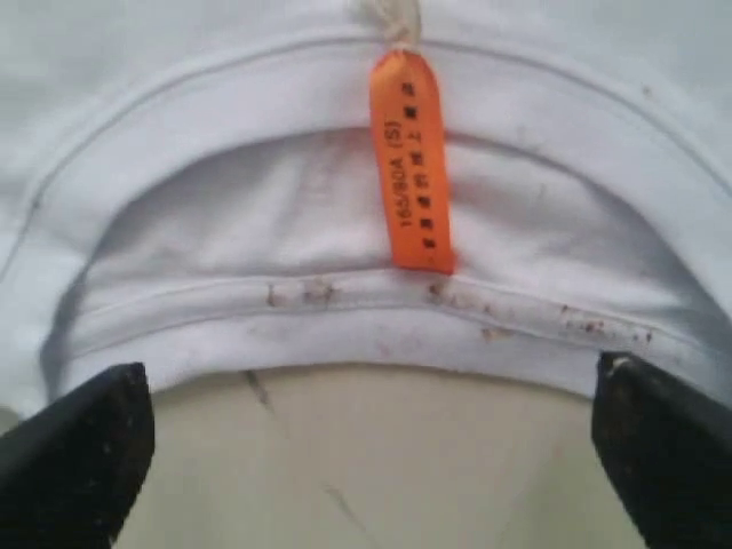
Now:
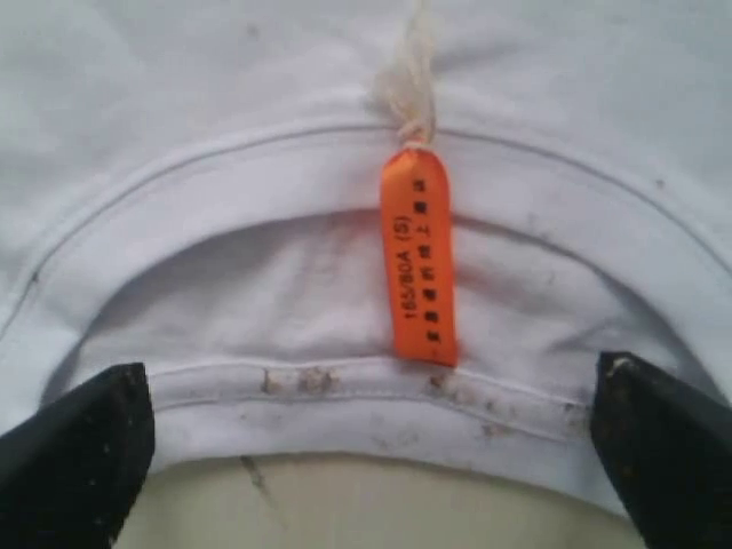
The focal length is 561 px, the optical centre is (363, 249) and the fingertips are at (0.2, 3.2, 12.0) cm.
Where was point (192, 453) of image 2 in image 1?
[202, 368]
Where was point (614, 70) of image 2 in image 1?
out of view
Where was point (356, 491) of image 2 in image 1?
[360, 399]
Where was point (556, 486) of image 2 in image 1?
[555, 383]
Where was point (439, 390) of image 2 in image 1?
[438, 297]
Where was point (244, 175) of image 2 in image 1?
[234, 94]
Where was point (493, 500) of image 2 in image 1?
[494, 399]
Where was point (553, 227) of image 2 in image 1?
[543, 138]
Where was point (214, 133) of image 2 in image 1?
[203, 51]
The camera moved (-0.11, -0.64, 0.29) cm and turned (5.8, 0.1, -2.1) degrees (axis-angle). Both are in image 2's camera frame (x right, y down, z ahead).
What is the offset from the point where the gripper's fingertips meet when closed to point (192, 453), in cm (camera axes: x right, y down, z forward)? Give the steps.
In image 1: (202, 368)
Lens distortion: small
With the camera's turn undone = (202, 368) rotated by (-5.8, -0.1, 2.1) degrees = (191, 423)
Parallax in y = 423 − 453 = -30 px
Pixels from centre = 423 − 249 = 174 px
Depth = (focal length × move down − pixels from centre × move ahead) ÷ parallax = (561 × (-0.64) − 174 × 0.29) ÷ (-30) = (-359.04 − 50.46) ÷ (-30) = -409.5 ÷ (-30) = 13.7 cm
Right of the camera = (x − centre x) × depth ÷ focal length = (192 − 363) × 13.7 ÷ 561 = -4.2 cm
Down from the camera = (y − centre y) × depth ÷ focal length = (453 − 249) × 13.7 ÷ 561 = 5.0 cm
From the fingertips = (right, down, depth) − fingertips = (-4.2, 5.0, 13.7) − (0.2, 3.2, 12.0) = (-4.4, 1.8, 1.7) cm
Between the fingers? no
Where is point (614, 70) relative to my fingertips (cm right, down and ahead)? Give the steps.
In image 1: out of view, so can't triangulate
Depth by eye ≈ 11.7 cm
Right of the camera = (x − centre x) × depth ÷ focal length = (614 − 363) × 11.7 ÷ 561 = 5.2 cm
Down from the camera = (y − centre y) × depth ÷ focal length = (70 − 249) × 11.7 ÷ 561 = -3.7 cm
From the fingertips = (right, down, depth) − fingertips = (5.2, -3.7, 11.7) − (0.2, 3.2, 12.0) = (5.0, -6.9, -0.3) cm
Between the fingers? no
